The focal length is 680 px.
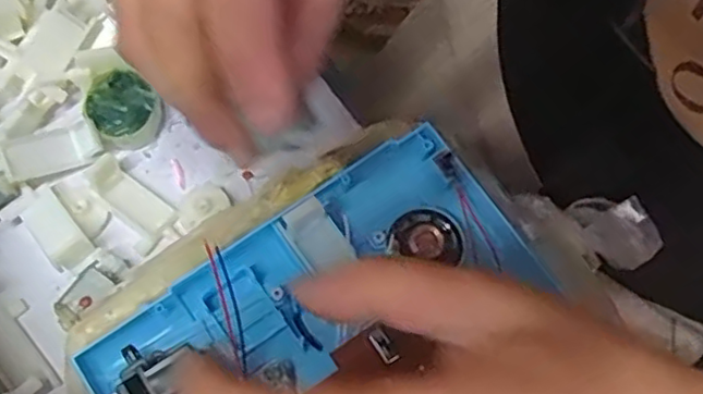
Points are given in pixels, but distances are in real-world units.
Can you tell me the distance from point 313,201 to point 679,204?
26.8 cm

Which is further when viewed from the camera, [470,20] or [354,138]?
[470,20]

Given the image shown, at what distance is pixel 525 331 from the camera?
0.173 metres

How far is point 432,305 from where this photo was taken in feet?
0.604

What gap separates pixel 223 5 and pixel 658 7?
13.3 cm

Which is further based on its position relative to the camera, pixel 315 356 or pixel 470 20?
pixel 470 20

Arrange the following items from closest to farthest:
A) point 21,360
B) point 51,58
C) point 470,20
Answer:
point 21,360
point 51,58
point 470,20

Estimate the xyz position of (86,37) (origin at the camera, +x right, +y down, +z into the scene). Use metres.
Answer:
(-0.120, -0.072, 0.304)

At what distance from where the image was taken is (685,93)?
9.40 inches

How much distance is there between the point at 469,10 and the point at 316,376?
0.243 m

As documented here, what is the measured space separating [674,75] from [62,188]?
242mm

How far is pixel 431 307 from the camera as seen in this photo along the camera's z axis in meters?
0.184

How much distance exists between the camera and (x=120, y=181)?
0.977 ft

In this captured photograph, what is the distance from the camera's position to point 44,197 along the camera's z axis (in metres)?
0.290

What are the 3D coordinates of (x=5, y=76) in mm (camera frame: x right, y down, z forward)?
(-155, -54, 296)

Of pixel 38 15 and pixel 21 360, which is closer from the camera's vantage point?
pixel 21 360

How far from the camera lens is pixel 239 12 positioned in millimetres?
172

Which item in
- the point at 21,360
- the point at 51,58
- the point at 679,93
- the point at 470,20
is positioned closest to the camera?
the point at 679,93

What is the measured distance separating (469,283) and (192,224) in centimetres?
15.0

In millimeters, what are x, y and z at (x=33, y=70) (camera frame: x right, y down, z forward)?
(-141, -56, 294)

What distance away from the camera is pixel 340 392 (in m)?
0.156

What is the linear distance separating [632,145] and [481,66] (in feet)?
0.374

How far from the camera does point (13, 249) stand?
0.947 ft
